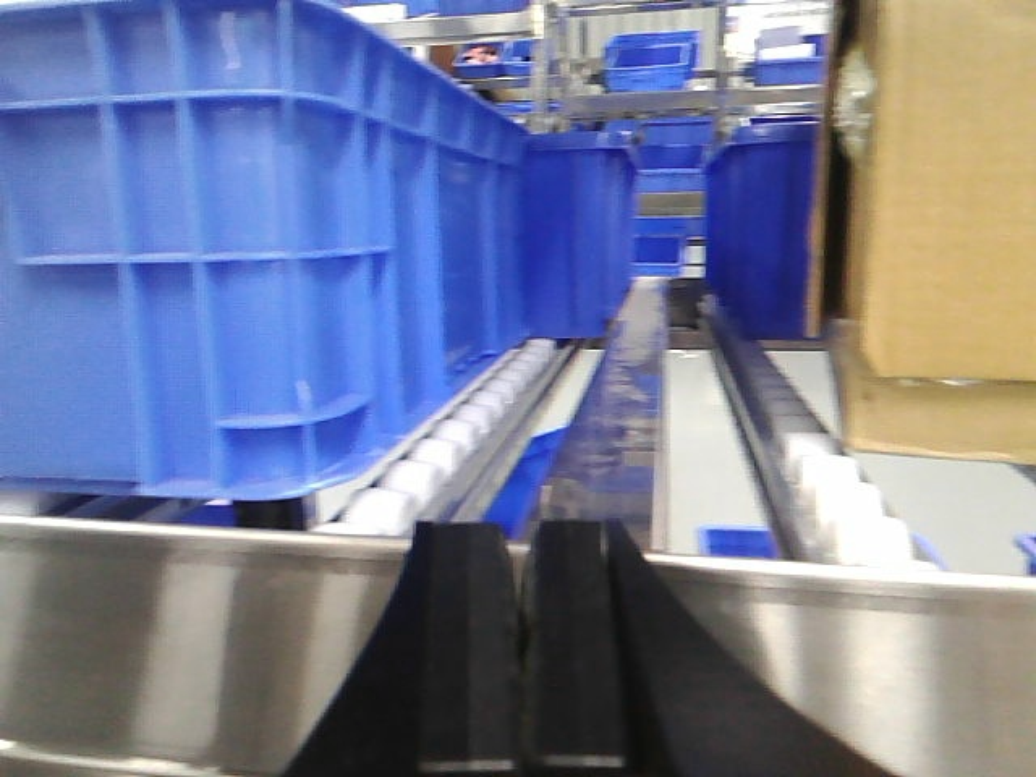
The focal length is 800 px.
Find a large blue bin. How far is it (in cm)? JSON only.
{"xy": [761, 177], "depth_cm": 65.3}
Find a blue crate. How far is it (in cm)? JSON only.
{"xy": [243, 295], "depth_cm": 27.1}
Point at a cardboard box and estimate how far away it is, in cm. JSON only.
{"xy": [926, 203], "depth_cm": 32.8}
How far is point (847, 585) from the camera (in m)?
0.188
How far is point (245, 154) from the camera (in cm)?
26.2
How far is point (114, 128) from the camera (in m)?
0.260
